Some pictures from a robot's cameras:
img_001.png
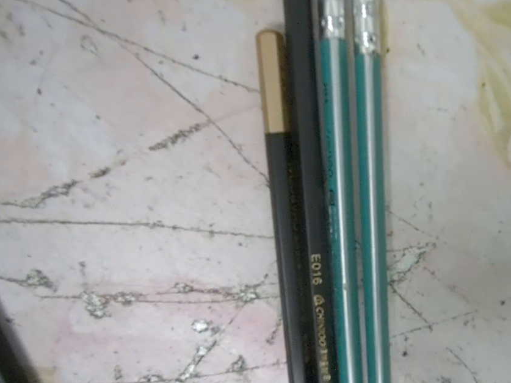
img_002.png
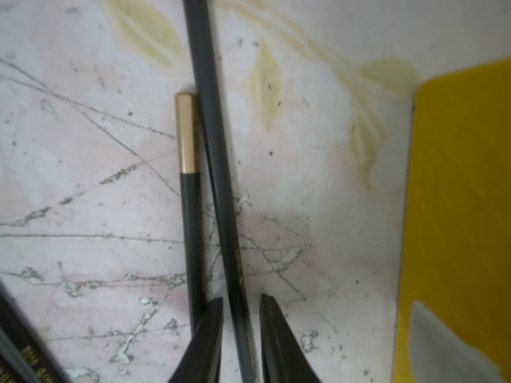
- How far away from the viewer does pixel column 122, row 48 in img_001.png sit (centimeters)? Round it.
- ~13 cm
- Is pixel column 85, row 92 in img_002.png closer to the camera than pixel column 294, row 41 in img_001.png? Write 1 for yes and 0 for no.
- 1
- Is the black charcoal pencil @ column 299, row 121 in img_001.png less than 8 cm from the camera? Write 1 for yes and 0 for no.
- 0
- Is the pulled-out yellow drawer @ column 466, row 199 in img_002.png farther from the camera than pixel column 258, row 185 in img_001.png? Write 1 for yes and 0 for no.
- 0
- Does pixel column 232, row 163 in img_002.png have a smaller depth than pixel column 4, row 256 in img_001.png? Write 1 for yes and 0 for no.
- 1
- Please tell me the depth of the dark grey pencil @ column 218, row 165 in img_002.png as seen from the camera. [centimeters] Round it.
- ~8 cm
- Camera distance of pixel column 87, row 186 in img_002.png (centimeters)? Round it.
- ~8 cm
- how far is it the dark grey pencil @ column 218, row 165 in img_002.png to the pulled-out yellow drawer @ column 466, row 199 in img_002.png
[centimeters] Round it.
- ~8 cm
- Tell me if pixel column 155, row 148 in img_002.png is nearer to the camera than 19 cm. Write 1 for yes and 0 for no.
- 1
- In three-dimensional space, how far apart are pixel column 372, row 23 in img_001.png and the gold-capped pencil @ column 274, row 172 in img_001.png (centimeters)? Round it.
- ~5 cm
